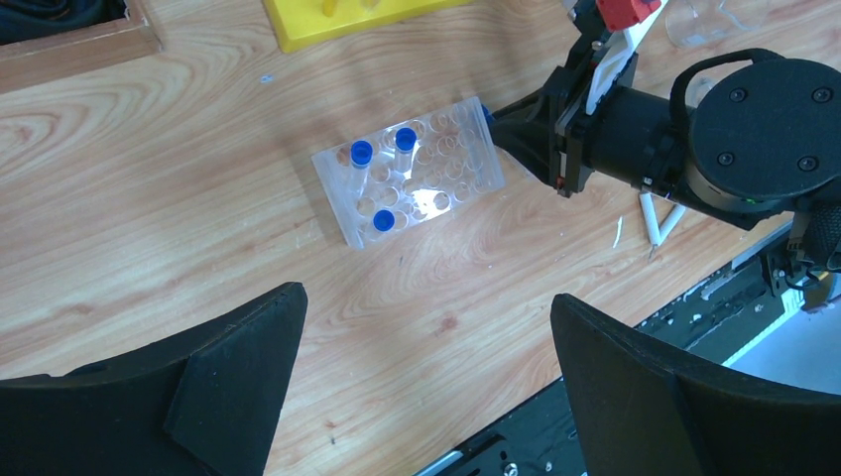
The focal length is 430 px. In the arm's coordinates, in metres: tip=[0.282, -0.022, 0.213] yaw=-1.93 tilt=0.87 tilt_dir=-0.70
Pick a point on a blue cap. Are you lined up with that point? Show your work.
Blue cap: pixel (360, 149)
Where the gripper would land if lowered vertically: (335, 248)
Error right in the picture ≈ 0.002 m
Error up in the picture ≈ 0.067 m
Picture right, in the arm's axes = (cos(yaw), sin(yaw)) = (cos(-1.93), sin(-1.93)) = (-0.352, -0.936)
Picture up, in the arm's axes = (-sin(yaw), cos(yaw)) = (0.936, -0.352)
Move = error right × picture right + error up × picture up = 0.002 × (-0.352, -0.936) + 0.067 × (0.936, -0.352) = (0.062, -0.025) m
Target = tip + move = (0.282, -0.022) + (0.062, -0.025) = (0.344, -0.047) m
Length of the move = √(0.062² + (-0.025)²) = 0.067 m
Lined up (within 0.02 m)? 0.067 ≥ 0.02, so no
